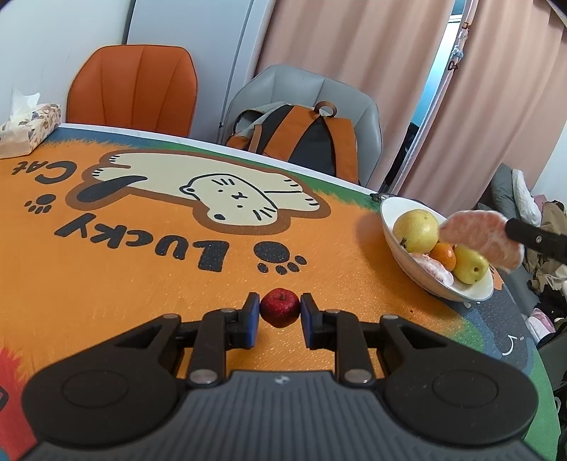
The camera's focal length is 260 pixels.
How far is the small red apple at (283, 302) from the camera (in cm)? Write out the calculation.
True size ≈ 2.2 cm
Endpoints: (269, 323), (292, 291)
Size in pixels = √((292 − 269)² + (323 − 291)²) = 39 px
Distance from the camera = focal length × true size ÷ size in pixels = 260 × 2.2 ÷ 39 = 14.7 cm
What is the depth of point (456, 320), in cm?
26.2
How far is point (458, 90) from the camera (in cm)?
112.9
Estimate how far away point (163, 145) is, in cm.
38.3
